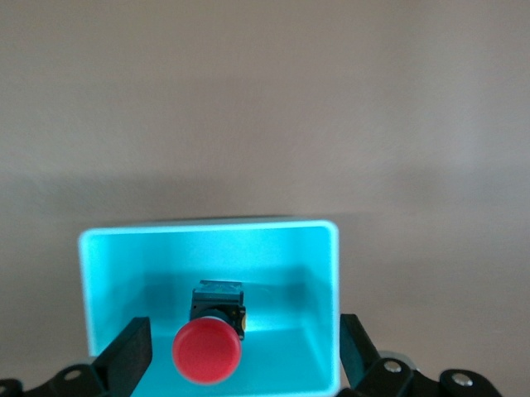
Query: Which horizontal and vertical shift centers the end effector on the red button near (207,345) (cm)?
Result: Left 2.3 cm, down 1.9 cm.
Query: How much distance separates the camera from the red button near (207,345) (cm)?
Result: Approx. 17.8 cm.
